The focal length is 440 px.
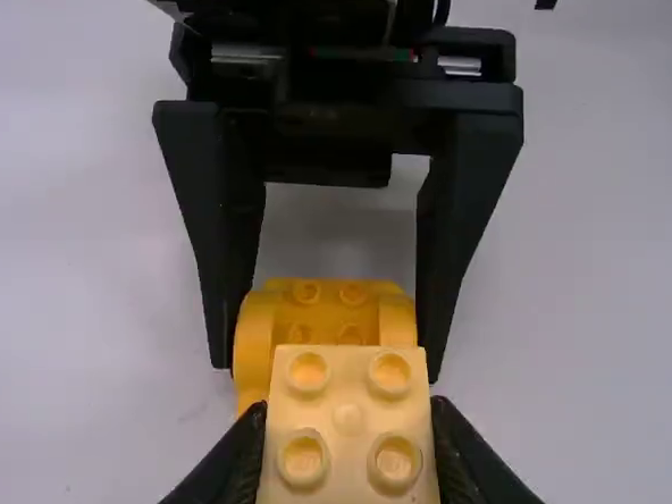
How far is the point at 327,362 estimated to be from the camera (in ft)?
0.297

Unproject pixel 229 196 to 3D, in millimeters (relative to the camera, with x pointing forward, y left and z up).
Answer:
(128, 30, 16)

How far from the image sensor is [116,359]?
162mm

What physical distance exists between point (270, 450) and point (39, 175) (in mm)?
202

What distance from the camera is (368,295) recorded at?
136mm

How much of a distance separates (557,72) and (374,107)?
203mm

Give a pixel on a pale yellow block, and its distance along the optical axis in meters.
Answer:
(347, 416), 0.085 meters

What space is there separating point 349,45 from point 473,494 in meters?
0.106

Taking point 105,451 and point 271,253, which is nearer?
point 105,451

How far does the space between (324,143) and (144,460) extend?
0.389ft

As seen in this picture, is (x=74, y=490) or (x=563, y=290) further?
(x=563, y=290)

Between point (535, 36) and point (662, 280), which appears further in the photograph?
point (535, 36)

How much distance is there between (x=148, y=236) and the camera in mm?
194

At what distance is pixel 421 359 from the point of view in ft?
0.301

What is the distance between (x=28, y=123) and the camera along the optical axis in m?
0.239

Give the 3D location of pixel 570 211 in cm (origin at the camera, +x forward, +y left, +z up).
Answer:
(20.1, -10.8, 1.9)

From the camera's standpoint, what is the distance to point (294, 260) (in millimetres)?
186

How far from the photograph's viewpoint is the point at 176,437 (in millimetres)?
146
